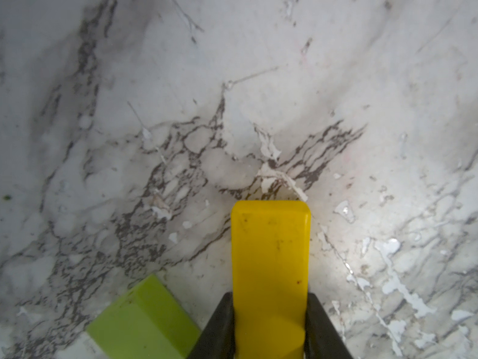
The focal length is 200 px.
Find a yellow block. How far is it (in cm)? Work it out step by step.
Pixel: (271, 225)
Edges: (233, 282), (307, 282)
Size in the image = 307 - 233 = 74 px
Physical size ≈ 2.6 cm
Depth = focal length * physical size / size in the image = 200 * 2.6 / 74 = 7.0 cm
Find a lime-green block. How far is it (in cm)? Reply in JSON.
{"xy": [144, 330], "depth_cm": 8.6}
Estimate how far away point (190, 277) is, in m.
0.10
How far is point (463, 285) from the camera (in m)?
0.10
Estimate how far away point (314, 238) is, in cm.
9.3
